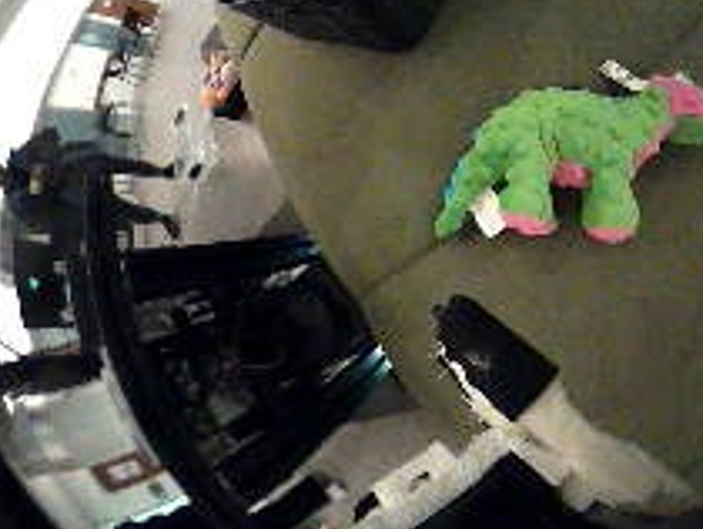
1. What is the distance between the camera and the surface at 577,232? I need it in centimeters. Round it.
Close to 17 cm.
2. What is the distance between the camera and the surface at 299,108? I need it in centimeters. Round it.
Close to 35 cm.
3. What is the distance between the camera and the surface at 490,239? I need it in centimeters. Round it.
Close to 23 cm.
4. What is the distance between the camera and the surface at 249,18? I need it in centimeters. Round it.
Close to 40 cm.
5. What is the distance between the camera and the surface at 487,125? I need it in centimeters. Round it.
Close to 17 cm.
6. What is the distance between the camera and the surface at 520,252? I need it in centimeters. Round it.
Close to 21 cm.
